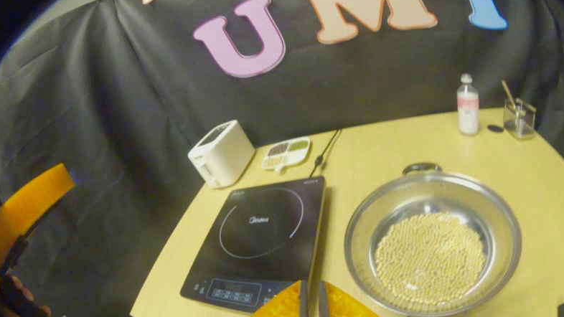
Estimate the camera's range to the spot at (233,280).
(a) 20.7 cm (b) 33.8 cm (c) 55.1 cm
b
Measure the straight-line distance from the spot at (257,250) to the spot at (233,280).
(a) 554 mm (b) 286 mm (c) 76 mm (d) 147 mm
c
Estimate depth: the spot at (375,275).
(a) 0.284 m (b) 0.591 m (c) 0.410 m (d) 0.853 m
a
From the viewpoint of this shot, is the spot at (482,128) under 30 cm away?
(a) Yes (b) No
b
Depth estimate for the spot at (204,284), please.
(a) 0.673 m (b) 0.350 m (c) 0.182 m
b
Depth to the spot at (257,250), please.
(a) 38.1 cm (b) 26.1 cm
a
